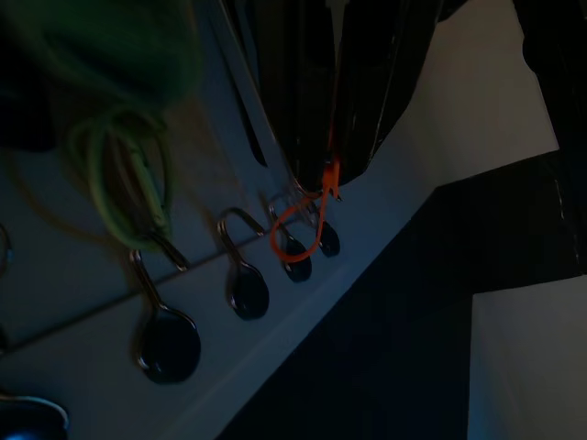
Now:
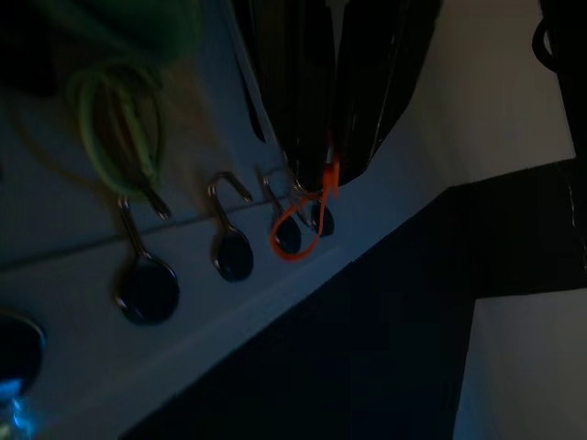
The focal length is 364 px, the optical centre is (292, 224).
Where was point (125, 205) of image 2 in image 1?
[137, 258]
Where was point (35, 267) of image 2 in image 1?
[50, 340]
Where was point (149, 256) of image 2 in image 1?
[166, 308]
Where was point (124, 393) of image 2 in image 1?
out of view
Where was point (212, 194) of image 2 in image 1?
[222, 231]
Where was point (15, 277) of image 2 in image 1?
[29, 355]
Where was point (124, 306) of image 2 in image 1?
[146, 367]
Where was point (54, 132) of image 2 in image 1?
[58, 189]
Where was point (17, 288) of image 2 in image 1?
[33, 367]
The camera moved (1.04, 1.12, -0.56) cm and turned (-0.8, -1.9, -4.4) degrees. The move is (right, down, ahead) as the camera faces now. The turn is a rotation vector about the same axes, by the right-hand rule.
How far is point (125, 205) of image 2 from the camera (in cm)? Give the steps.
Same point in image 1: (137, 258)
Lens distortion: small
Without the rotation = (137, 258) rotated by (0.8, 1.9, 4.4) degrees = (149, 241)
Parallax in y = 241 − 205 = 36 px
Pixels from centre = 241 − 224 = 17 px
Depth = (focal length × move down − pixels from centre × move ahead) / parallax = (364 × 1.12 − 17 × (-0.56)) / 36 = (407.68 − (-9.52)) / 36 = 417.2 / 36 = 11.6 cm
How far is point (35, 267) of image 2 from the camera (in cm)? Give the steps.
Same point in image 1: (50, 340)
Lens distortion: small
Without the rotation = (50, 340) rotated by (0.8, 1.9, 4.4) degrees = (60, 314)
Parallax in y = 314 − 267 = 47 px
Pixels from centre = 314 − 224 = 90 px
Depth = (focal length × move down − pixels from centre × move ahead) / parallax = (364 × 1.12 − 90 × (-0.56)) / 47 = (407.68 − (-50.4)) / 47 = 458.08 / 47 = 9.7 cm
